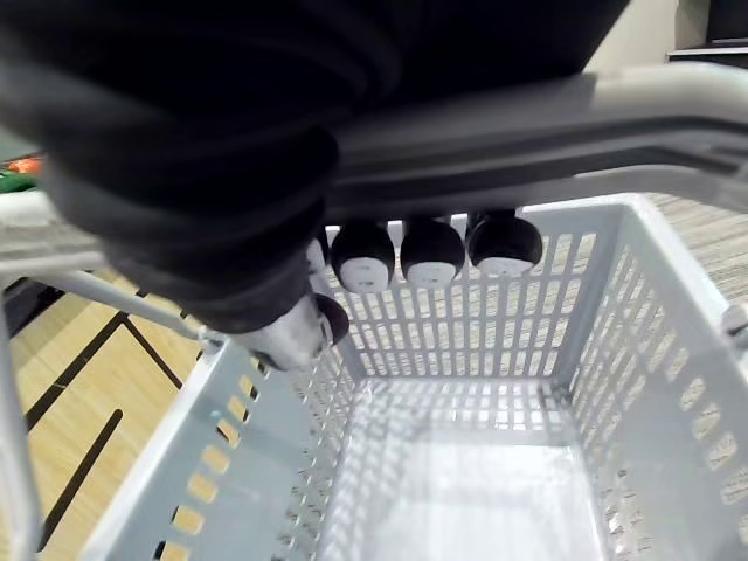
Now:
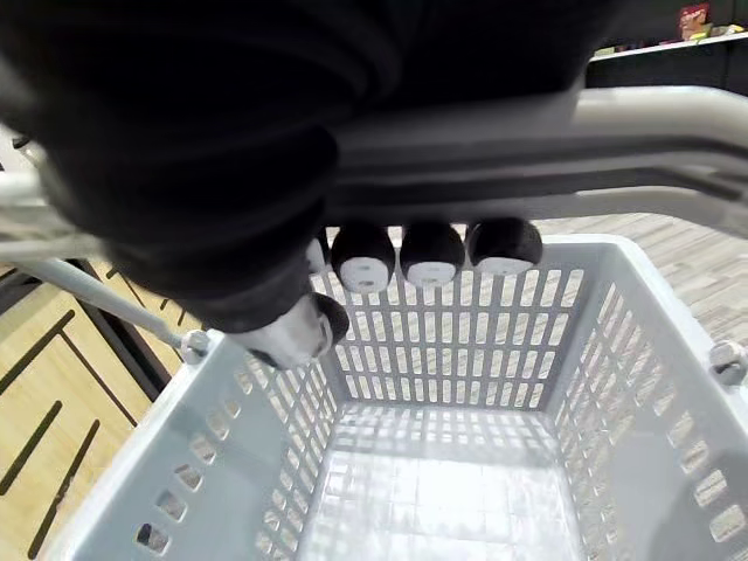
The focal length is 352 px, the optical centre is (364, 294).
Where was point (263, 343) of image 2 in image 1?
on the gripper
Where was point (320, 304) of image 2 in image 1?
on the gripper
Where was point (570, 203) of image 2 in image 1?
on the gripper
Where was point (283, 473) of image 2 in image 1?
hidden
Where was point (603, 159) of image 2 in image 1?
on the gripper
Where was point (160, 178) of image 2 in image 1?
on the gripper
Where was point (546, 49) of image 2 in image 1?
on the gripper
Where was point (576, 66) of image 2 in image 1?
on the gripper
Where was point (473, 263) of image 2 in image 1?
on the gripper
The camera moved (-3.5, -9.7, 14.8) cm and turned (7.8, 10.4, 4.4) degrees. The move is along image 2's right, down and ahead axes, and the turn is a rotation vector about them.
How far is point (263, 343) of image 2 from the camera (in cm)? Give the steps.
Same point in image 1: it moves with the camera, so can't triangulate
Depth by eye ≈ 8.1 cm
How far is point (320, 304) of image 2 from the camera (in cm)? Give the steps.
Same point in image 1: it moves with the camera, so can't triangulate
Depth by eye ≈ 10.3 cm
